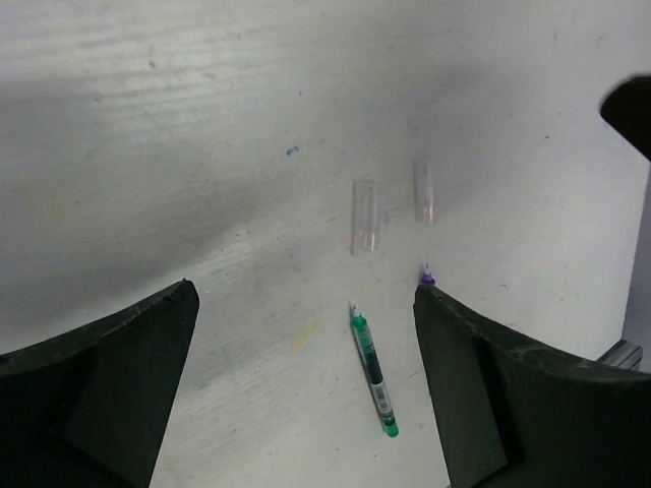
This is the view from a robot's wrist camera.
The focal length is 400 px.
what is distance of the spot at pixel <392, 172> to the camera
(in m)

0.236 m

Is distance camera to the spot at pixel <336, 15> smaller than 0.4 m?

yes

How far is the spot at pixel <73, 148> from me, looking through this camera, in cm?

15.1 cm

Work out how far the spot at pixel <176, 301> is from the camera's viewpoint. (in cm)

13.2 cm

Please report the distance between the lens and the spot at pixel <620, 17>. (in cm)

31.8 cm

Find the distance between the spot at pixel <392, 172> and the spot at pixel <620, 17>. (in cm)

25.6 cm

